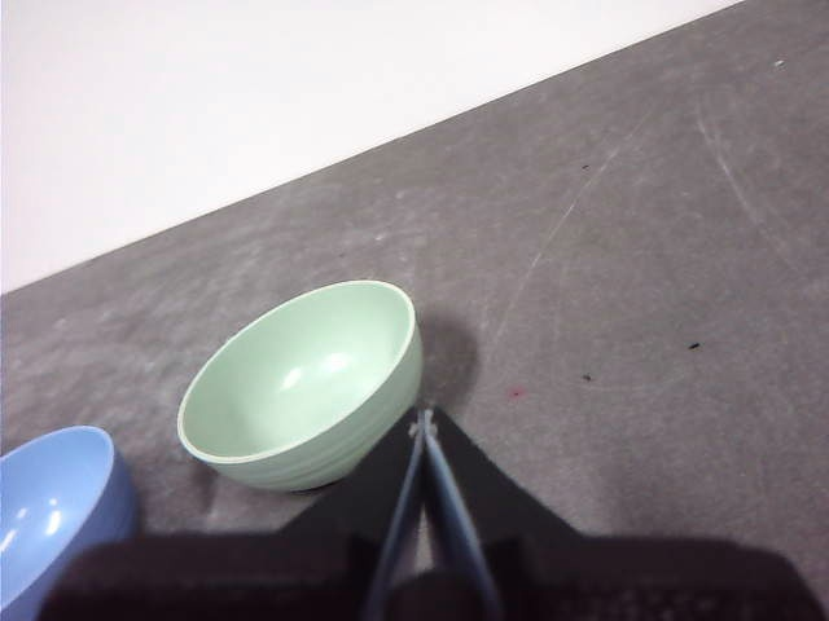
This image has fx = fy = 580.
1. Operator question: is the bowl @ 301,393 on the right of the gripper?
Nope
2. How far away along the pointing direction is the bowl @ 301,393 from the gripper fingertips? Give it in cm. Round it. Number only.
22
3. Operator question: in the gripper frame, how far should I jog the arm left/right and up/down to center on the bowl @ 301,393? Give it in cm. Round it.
left by 8 / down by 11
